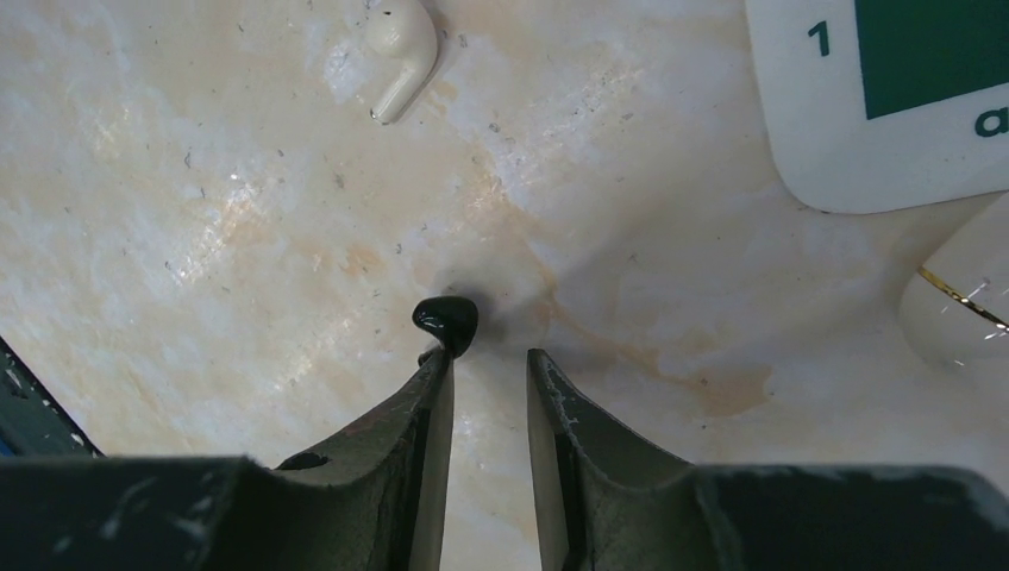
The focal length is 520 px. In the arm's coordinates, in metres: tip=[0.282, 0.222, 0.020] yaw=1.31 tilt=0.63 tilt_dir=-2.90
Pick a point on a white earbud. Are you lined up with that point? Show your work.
White earbud: pixel (401, 35)
Going straight down, the gripper lands at: (498, 350)
Gap right in the image ≈ -0.020 m
Gap up in the image ≈ 0.085 m
Image right, in the arm's axes = (cos(yaw), sin(yaw)) = (cos(1.31), sin(1.31)) = (0.258, 0.966)
Image up, in the arm's axes = (-sin(yaw), cos(yaw)) = (-0.966, 0.258)
Move = gap right · image right + gap up · image up = -0.020 · (0.258, 0.966) + 0.085 · (-0.966, 0.258) = (-0.087, 0.003) m
Target = tip + move = (0.282, 0.222) + (-0.087, 0.003) = (0.195, 0.225) m
Distance to move = √((-0.087)² + 0.003²) = 0.087 m
Lined up (within 0.02 m)? 0.087 ≥ 0.02, so no
